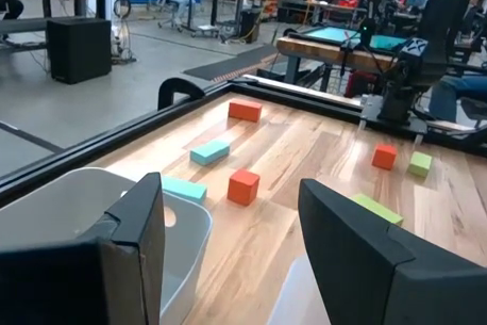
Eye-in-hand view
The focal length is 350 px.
If the lime green block at x=420, y=160 and the red block at x=244, y=182 are sorted by x with reverse=False, which ends up last, the lime green block at x=420, y=160 or the red block at x=244, y=182?
The lime green block
With the origin at the red block at x=244, y=182 and x increasing to the right in the image, is the lime green block at x=420, y=160's x coordinate positive or negative?
Positive
